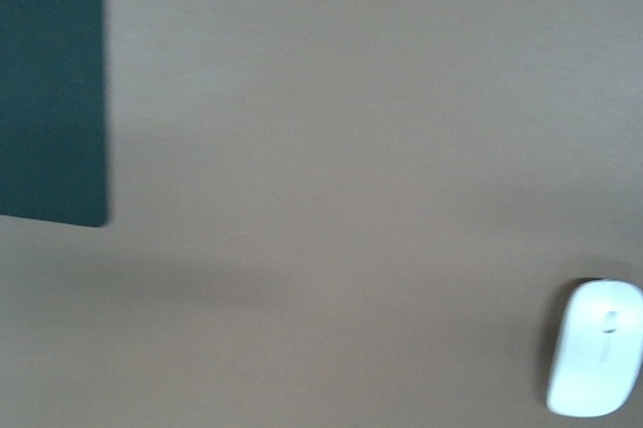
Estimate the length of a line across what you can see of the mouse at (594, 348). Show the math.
True span: about 6.2 cm
Endpoints: (557, 340), (642, 360)
Span in the image = sqrt((642 - 557)^2 + (360 - 340)^2) = 87 px
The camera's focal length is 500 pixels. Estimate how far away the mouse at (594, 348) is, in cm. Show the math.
Depth = focal length * true span / span in the image = 500 * 6.2 / 87 = 35.6 cm
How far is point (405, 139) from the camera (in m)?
0.34
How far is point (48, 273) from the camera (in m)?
0.39
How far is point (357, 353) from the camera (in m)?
0.39
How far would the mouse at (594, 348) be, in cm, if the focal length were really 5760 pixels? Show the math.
Depth = focal length * true span / span in the image = 5760 * 6.2 / 87 = 410.5 cm
